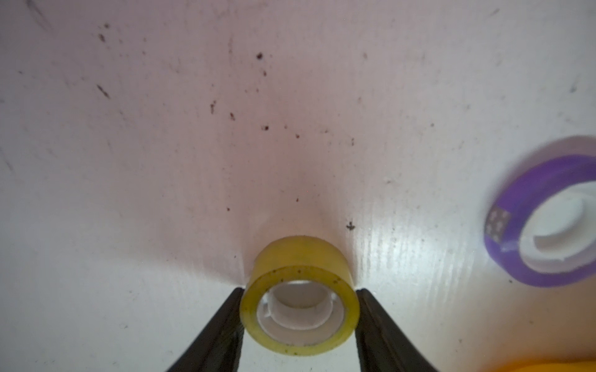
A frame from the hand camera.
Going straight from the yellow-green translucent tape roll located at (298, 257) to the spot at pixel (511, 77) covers 0.10 m.
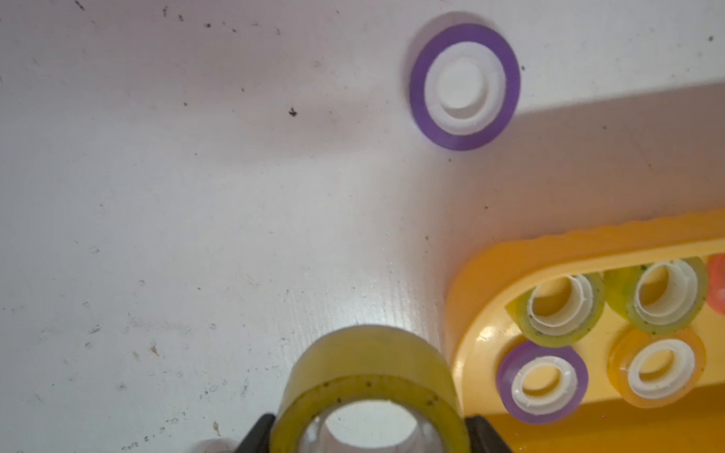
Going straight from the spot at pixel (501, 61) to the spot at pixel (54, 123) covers 0.22 m.
